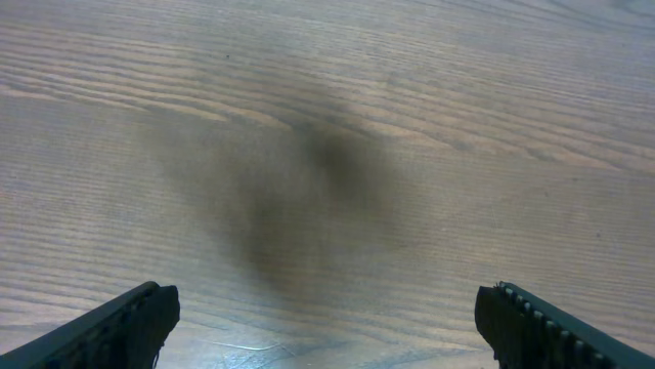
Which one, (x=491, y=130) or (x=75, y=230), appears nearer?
(x=75, y=230)

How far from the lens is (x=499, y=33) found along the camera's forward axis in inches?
15.47

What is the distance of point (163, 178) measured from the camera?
291 millimetres

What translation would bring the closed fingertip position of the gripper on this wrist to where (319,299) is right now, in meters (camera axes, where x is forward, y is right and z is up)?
(0.174, -0.007, -0.059)

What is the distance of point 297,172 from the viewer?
12.02 inches

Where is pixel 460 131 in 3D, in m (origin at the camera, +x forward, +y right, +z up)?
(0.338, 0.132, 0.054)

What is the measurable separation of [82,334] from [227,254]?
216 mm

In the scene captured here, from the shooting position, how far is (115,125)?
0.998 ft

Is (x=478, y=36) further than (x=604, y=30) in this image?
No

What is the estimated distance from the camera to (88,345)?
62 mm

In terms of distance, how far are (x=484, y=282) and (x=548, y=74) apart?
0.844 feet

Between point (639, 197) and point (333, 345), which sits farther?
point (639, 197)

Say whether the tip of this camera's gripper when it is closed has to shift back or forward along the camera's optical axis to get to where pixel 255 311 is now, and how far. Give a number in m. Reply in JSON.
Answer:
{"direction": "forward", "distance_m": 0.166}

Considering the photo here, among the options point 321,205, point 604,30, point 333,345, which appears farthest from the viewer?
point 604,30

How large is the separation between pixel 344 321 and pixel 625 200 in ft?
1.007

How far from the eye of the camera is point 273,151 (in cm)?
31.1

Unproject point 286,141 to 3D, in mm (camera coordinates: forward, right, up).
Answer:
(315, -42, 41)

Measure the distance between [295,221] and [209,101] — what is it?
14.6 centimetres

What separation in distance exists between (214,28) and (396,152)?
0.234 metres

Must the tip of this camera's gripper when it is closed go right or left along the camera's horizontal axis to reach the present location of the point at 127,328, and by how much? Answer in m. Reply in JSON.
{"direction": "left", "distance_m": 0.043}

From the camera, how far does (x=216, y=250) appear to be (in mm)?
275

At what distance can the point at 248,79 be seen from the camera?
0.335m

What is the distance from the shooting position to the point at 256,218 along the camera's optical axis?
0.287m

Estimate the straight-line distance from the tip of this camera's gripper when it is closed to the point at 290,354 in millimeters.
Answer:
188

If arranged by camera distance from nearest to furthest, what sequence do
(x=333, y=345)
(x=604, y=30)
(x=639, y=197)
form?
(x=333, y=345) < (x=639, y=197) < (x=604, y=30)

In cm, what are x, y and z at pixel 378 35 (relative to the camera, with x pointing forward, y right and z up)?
(37.3, 5.4, 16.8)

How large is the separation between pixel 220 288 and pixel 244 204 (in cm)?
7.1
